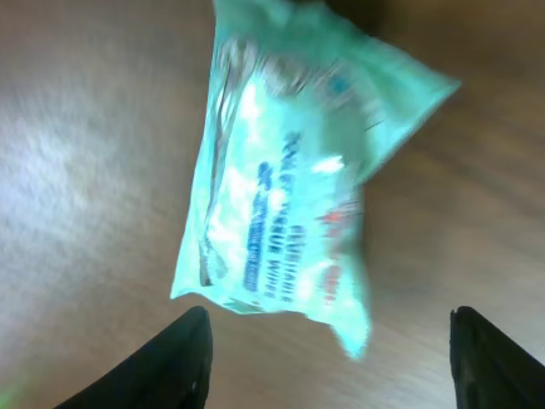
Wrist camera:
In the wrist camera image, pointing straight at the green packet requires the gripper to move up.
Only counting the approach direction, the green packet is forward of the fingertip plane by 4.2 centimetres.
